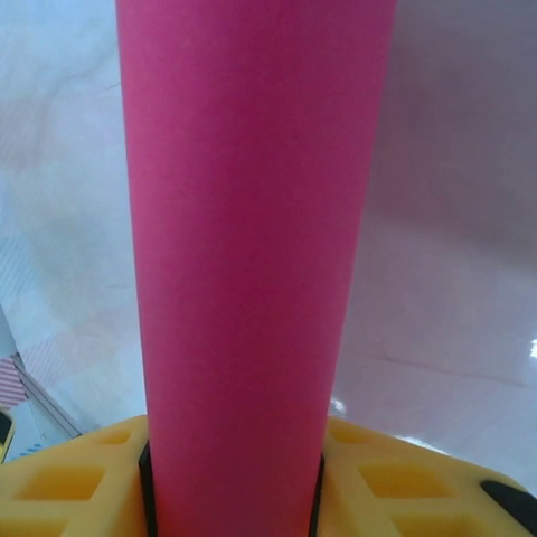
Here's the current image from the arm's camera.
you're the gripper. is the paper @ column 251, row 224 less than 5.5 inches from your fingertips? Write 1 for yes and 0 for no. 1
